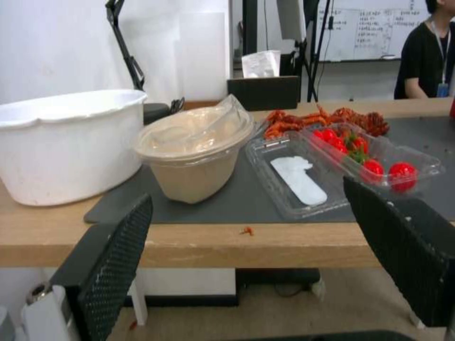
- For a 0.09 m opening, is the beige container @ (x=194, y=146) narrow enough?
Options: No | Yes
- No
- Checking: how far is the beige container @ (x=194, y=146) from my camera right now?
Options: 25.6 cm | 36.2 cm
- 25.6 cm
